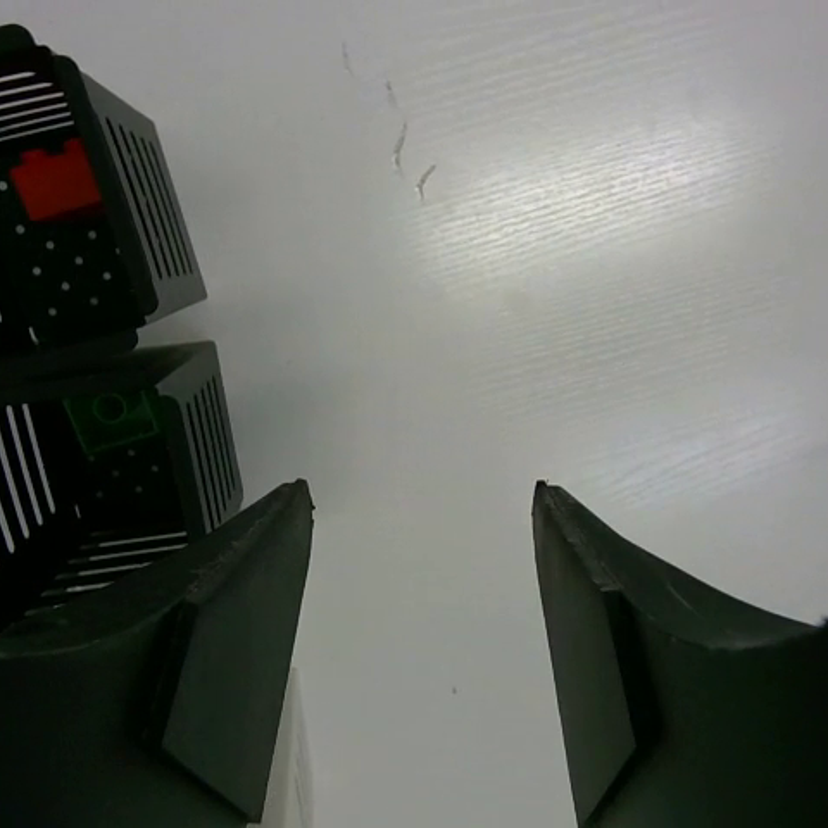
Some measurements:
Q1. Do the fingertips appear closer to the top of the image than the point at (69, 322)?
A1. no

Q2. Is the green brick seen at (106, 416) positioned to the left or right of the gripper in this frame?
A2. left

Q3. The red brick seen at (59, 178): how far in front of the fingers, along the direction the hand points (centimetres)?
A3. approximately 14.0 centimeters

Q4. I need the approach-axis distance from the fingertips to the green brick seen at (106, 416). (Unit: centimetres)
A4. approximately 9.7 centimeters

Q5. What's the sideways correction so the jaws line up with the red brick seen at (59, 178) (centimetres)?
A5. left: 13.3 centimeters

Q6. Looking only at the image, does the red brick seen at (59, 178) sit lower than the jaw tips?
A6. no

